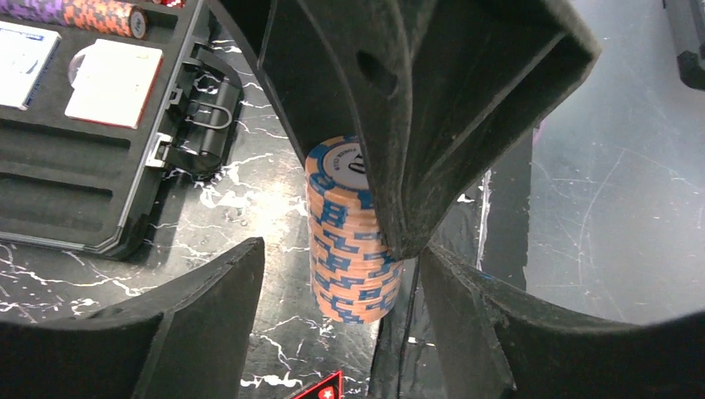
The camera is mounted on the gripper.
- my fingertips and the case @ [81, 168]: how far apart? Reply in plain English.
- approx 0.332 metres
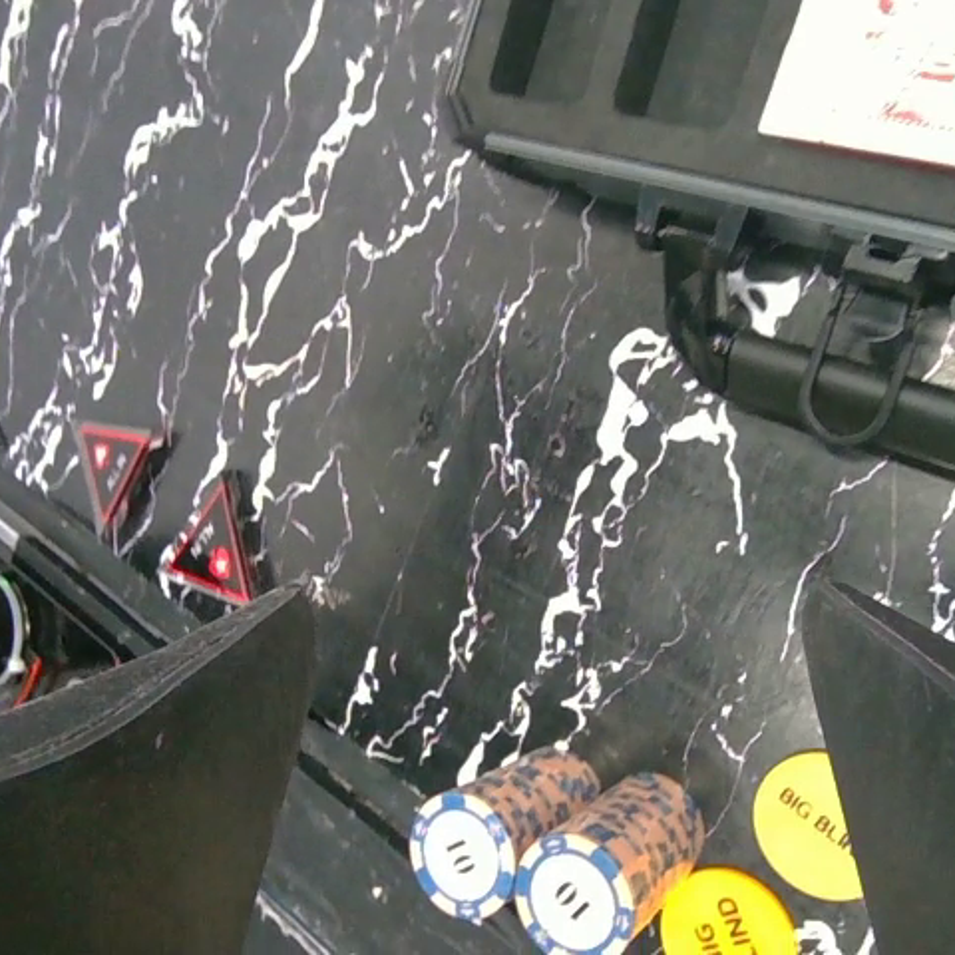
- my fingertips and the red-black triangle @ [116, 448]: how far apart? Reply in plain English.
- approx 0.390 metres
